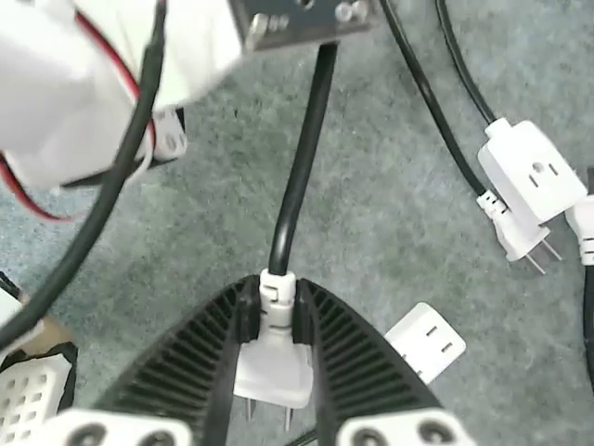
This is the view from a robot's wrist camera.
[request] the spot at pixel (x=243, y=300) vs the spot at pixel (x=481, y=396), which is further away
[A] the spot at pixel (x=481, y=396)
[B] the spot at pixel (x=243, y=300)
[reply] A
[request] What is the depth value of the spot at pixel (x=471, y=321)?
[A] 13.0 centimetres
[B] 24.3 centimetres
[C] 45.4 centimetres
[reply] B
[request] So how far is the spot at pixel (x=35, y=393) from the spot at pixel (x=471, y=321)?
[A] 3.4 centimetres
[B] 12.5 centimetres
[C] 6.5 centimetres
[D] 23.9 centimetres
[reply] D
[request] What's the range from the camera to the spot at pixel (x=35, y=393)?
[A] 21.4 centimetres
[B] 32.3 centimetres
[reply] A
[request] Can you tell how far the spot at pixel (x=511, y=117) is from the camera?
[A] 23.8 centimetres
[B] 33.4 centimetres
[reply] A
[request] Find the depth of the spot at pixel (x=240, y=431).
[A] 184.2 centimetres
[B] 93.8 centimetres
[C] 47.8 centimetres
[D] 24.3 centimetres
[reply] D
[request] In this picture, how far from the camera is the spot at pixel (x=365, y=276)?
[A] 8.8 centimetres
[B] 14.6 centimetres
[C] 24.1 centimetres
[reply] C
